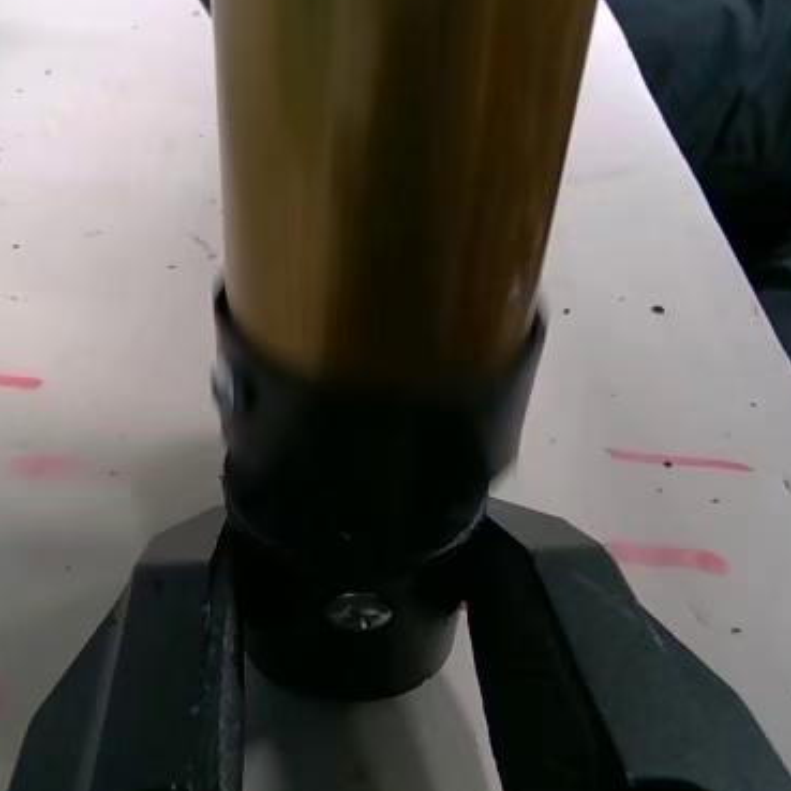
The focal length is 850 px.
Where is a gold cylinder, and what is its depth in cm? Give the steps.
Position in the image: (389, 294)
Edge pixels: (221, 159), (562, 159)
Size in the image = 562 - 221 = 341 px
Physical size ~ 2.5 cm
Depth = focal length * physical size / size in the image = 850 * 2.5 / 341 = 6.2 cm
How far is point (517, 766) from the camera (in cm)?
7.5
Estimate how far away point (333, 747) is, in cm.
9.2
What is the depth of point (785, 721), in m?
0.095
